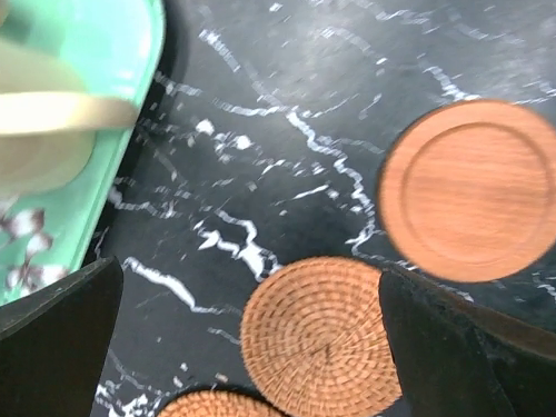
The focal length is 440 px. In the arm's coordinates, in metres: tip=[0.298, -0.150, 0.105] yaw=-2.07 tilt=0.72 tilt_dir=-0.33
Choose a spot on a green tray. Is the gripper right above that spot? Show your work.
Green tray: at (87, 5)
Where the gripper would land: (275, 225)
Error right in the image ≈ -0.101 m
Error up in the image ≈ 0.117 m
Image right, in the arm's axes = (cos(yaw), sin(yaw)) = (cos(-2.07), sin(-2.07)) = (-0.479, -0.878)
Image up, in the arm's axes = (-sin(yaw), cos(yaw)) = (0.878, -0.479)
Move = error right × image right + error up × image up = -0.101 × (-0.479, -0.878) + 0.117 × (0.878, -0.479) = (0.151, 0.033) m
New position = tip + move = (0.298, -0.150) + (0.151, 0.033) = (0.449, -0.117) m
Length of the move = √(0.151² + 0.033²) = 0.155 m
Lined up (within 0.02 m)? 0.155 ≥ 0.02, so no
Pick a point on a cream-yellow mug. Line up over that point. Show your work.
Cream-yellow mug: at (2, 118)
Where the gripper would land: (275, 225)
Error right in the image ≈ -0.093 m
Error up in the image ≈ 0.053 m
Image right, in the arm's axes = (cos(yaw), sin(yaw)) = (cos(-2.07), sin(-2.07)) = (-0.479, -0.878)
Image up, in the arm's axes = (-sin(yaw), cos(yaw)) = (0.878, -0.479)
Move = error right × image right + error up × image up = -0.093 × (-0.479, -0.878) + 0.053 × (0.878, -0.479) = (0.091, 0.056) m
New position = tip + move = (0.298, -0.150) + (0.091, 0.056) = (0.389, -0.094) m
Length of the move = √(0.091² + 0.056²) = 0.107 m
Lined up before moving (within 0.02 m)? 0.107 ≥ 0.02, so no
